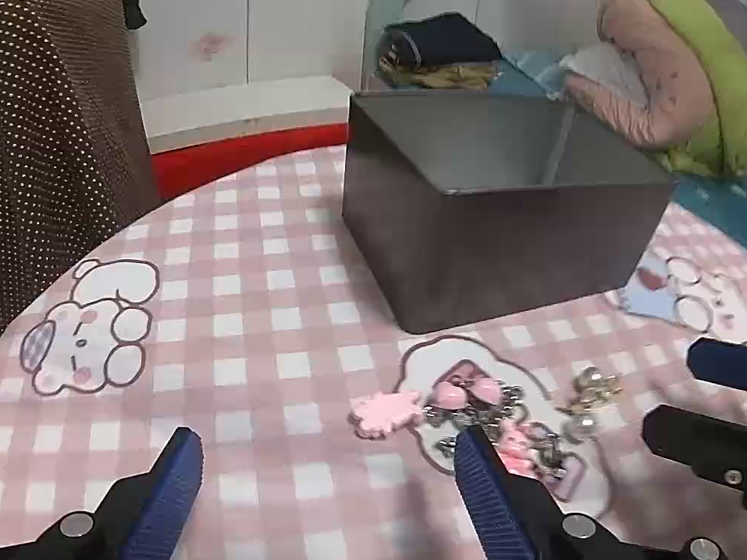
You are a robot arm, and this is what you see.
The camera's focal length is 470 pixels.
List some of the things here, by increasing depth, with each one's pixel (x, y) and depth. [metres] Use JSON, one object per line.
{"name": "dark gray box", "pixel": [462, 208], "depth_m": 0.148}
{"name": "pink charm keychain", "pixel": [514, 447], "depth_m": 0.151}
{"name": "pink charm keychain", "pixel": [376, 416], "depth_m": 0.159}
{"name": "folded dark clothing", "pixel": [447, 38], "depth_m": 1.161}

